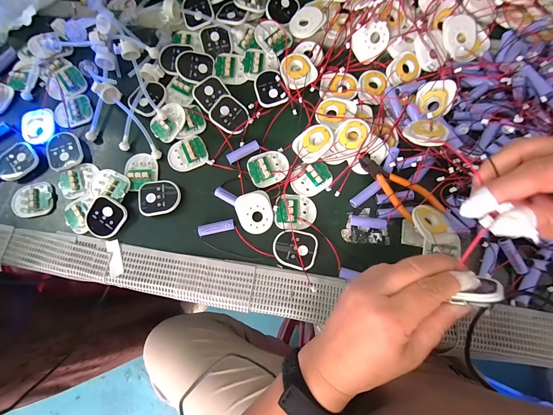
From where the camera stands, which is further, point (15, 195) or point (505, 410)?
point (15, 195)

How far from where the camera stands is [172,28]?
451 mm

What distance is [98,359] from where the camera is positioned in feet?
1.914

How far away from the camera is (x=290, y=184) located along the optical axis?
0.400m

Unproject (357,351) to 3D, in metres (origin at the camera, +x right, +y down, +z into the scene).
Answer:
(0.059, 0.105, 0.200)

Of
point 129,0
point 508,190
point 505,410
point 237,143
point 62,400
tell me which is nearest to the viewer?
point 508,190

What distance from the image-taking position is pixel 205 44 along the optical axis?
0.441 meters

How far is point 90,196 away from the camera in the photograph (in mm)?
397

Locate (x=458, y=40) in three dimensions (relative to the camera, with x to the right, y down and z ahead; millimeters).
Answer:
(277, -254, 415)

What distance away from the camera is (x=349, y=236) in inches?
15.22

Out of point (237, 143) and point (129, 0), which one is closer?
point (237, 143)

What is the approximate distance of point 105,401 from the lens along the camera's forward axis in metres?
1.038

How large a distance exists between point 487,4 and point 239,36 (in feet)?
1.251

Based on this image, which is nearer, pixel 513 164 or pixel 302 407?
pixel 513 164

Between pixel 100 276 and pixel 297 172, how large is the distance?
0.311 metres

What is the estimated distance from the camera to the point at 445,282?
19.2 centimetres

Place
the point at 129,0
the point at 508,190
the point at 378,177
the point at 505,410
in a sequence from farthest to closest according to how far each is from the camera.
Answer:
the point at 129,0 > the point at 378,177 > the point at 505,410 > the point at 508,190

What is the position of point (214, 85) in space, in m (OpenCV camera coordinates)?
(-0.097, -0.189, 0.423)

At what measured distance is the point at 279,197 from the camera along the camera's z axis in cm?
39.0

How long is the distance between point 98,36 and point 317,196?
1.379ft

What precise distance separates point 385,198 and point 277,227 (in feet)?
0.511

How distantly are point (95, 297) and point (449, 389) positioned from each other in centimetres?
61.6

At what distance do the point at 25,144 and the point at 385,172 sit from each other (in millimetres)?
532
